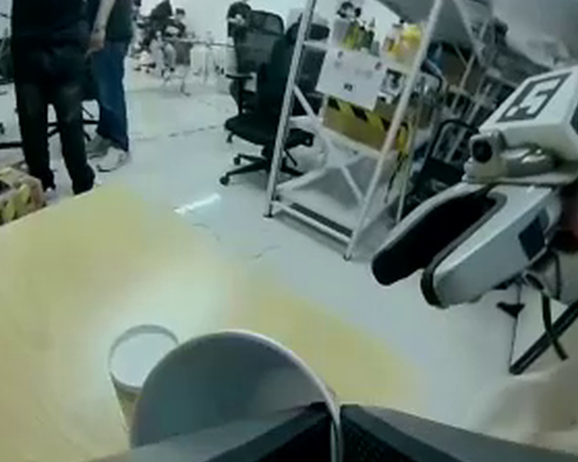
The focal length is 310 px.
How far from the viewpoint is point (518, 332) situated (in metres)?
1.378

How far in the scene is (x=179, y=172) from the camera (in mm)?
2235

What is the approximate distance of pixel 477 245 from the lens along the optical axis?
0.141 m

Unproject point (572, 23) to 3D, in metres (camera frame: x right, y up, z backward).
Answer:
(2.993, 2.385, -2.269)

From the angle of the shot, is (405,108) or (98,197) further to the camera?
(405,108)

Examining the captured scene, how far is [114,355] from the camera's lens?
0.663 ft

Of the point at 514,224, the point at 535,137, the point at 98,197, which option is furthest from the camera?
the point at 98,197

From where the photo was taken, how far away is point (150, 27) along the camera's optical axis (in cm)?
398.2

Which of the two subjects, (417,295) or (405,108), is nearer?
(405,108)

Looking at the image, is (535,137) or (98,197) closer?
(535,137)

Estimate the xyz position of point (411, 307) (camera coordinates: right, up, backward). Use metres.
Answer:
(0.627, -0.395, -1.500)

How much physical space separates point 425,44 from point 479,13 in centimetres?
207.8

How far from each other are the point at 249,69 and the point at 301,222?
1.454 metres

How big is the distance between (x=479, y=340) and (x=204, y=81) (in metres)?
4.880

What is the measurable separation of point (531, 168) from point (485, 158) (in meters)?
0.043

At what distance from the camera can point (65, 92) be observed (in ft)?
4.842

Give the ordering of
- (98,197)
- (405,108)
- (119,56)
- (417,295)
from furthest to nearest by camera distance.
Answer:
(119,56)
(417,295)
(405,108)
(98,197)

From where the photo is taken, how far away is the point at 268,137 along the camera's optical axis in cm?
190.5

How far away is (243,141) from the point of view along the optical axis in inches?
115.49

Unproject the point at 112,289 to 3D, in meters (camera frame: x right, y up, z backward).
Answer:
(-0.216, -0.068, -0.359)

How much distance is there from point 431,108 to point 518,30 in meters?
2.157

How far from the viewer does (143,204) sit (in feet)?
1.701

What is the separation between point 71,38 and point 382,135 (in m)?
1.710
